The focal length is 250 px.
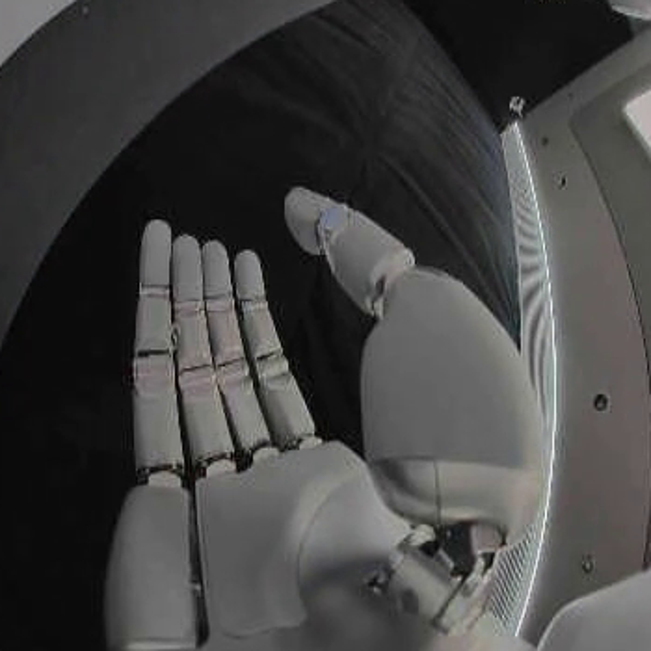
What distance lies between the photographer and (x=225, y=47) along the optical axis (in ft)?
0.927

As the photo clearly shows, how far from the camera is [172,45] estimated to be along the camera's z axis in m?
0.183

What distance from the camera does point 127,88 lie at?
167mm

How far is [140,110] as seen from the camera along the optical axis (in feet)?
0.691

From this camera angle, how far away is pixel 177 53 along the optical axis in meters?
0.201

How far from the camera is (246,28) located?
291 mm
